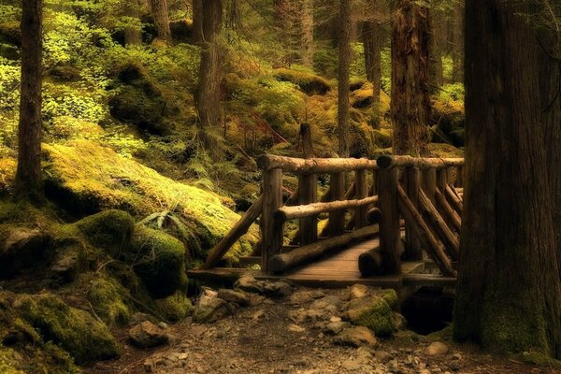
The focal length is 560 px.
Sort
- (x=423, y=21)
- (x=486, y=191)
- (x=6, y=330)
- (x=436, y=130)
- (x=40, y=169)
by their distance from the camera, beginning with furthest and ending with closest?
(x=436, y=130) > (x=423, y=21) > (x=40, y=169) > (x=486, y=191) > (x=6, y=330)

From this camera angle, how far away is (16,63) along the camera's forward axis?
43.3 ft

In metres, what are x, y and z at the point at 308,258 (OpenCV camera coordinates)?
(0.40, 1.03, 8.12)

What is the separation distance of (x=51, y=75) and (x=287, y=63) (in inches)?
520

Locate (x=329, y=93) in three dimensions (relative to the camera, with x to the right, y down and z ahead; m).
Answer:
(2.02, -3.87, 23.20)

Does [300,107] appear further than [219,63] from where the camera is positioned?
Yes

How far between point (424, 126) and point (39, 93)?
27.9 feet

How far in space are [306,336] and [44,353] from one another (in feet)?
8.12

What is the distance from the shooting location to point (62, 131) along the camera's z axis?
10.8 m

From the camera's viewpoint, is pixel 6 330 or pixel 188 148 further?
pixel 188 148

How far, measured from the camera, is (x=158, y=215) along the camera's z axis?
27.1ft

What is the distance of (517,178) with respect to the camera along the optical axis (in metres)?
5.55

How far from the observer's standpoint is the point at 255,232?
10953mm

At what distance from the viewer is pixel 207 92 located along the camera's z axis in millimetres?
14367

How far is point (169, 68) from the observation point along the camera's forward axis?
16469 mm

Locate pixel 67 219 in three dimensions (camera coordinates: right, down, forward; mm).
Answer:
(-2812, 426, 7457)

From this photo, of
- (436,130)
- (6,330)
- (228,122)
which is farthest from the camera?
(436,130)

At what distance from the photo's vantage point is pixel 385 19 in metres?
18.5

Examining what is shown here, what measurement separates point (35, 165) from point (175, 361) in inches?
128

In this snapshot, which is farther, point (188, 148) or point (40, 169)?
point (188, 148)

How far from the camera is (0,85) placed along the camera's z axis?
9969mm

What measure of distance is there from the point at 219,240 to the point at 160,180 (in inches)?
60.7

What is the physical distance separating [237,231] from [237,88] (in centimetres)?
1065
